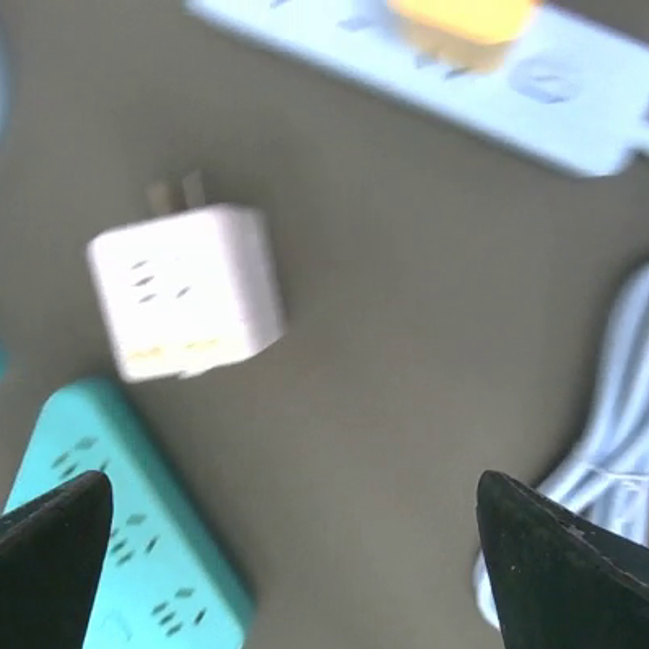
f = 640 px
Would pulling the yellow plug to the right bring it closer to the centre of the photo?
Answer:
No.
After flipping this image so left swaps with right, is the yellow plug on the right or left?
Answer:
Left.
